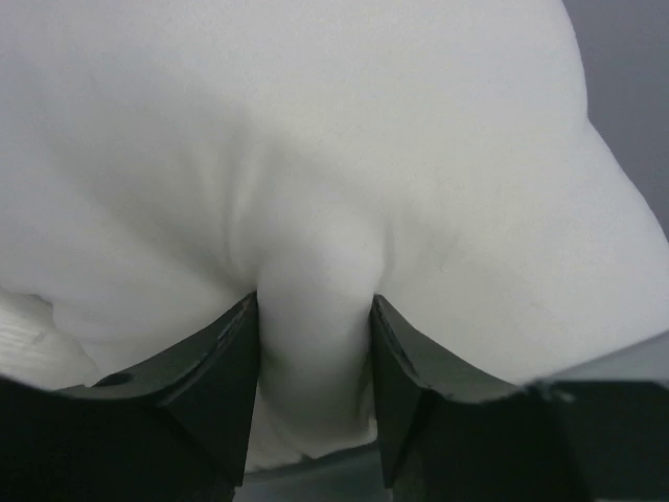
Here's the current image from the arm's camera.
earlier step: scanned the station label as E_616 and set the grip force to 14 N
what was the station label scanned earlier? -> E_616
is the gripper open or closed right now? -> partly open, with a gap between the fingers
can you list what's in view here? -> a rumpled white cloth, a plain grey surface and two dark gripper fingers.
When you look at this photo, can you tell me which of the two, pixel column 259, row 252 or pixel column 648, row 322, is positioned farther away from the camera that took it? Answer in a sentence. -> Pixel column 648, row 322 is deeper.
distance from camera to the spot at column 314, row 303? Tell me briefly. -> 139 millimetres from the camera.
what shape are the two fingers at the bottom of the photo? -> tapered, narrowing towards the tips
